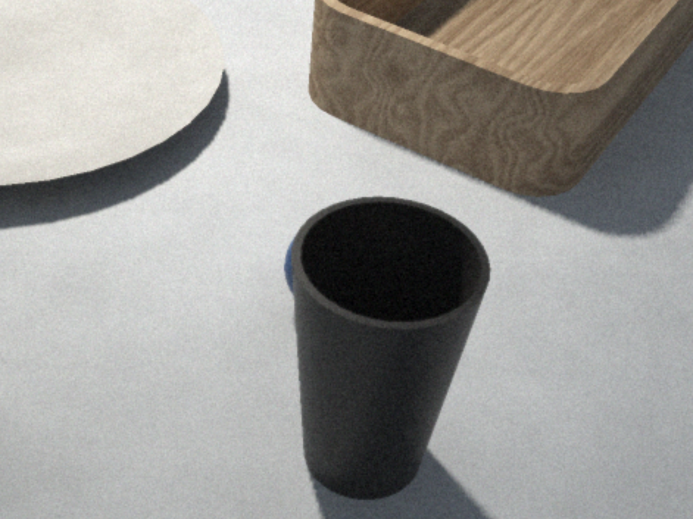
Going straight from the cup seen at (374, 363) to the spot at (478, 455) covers 10.2 cm.
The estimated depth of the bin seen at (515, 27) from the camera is 68.9 cm.
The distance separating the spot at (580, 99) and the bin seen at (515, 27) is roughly 17.8 cm.
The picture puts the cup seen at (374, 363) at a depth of 34.9 cm.
